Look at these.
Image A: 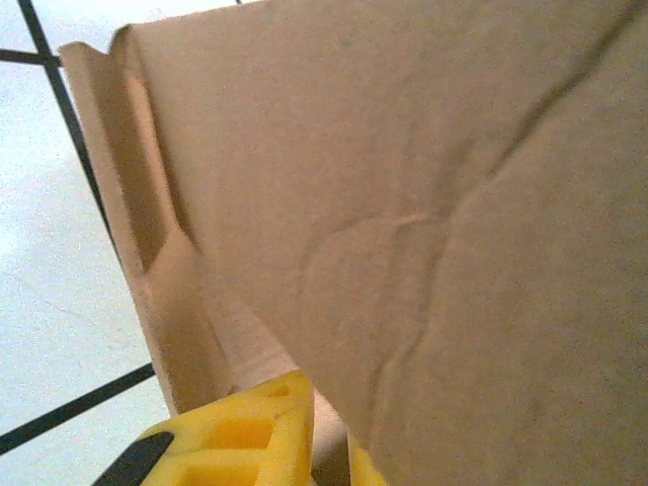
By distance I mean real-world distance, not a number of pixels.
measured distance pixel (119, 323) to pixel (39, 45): 89 mm
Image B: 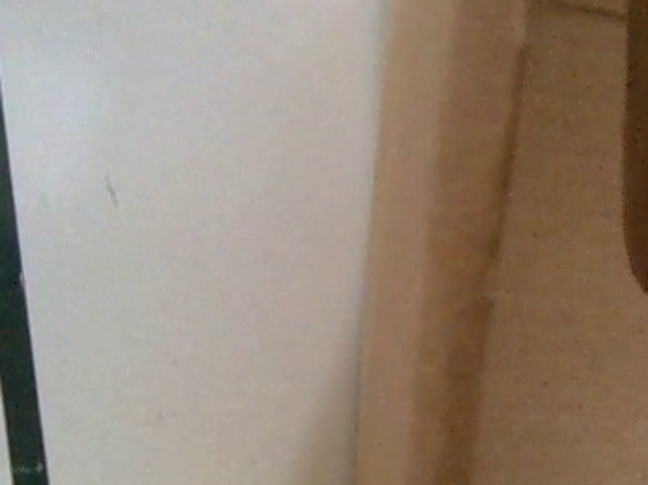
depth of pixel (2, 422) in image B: 85 mm
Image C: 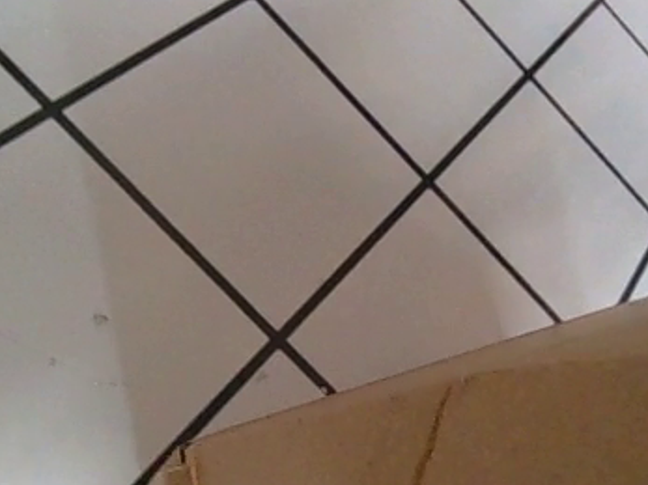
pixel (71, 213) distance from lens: 223 mm
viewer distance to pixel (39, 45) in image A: 122 mm
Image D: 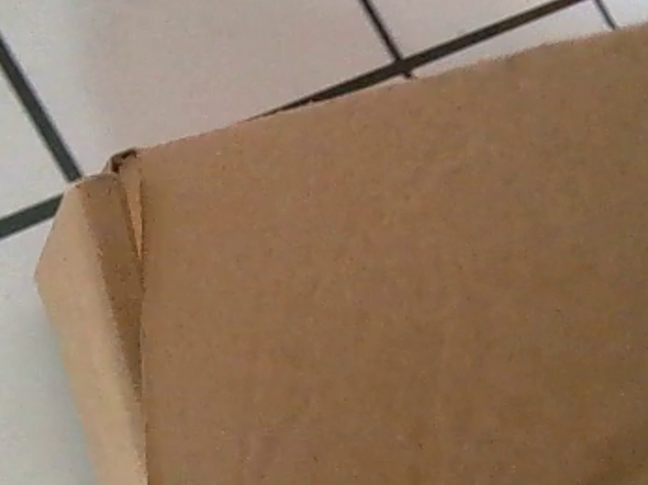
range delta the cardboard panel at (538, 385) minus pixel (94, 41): -122 mm
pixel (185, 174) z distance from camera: 88 mm
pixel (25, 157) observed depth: 158 mm
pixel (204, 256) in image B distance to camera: 93 mm
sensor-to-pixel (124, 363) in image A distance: 113 mm
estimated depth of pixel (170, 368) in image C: 216 mm
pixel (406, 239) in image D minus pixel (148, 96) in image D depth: -115 mm
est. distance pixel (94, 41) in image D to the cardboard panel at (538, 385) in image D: 150 mm
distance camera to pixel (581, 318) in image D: 49 mm
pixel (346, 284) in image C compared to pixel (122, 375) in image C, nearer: Pixel (122, 375) in image C
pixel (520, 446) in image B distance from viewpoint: 97 mm
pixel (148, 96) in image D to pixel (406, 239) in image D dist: 128 mm
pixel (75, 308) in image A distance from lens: 108 mm
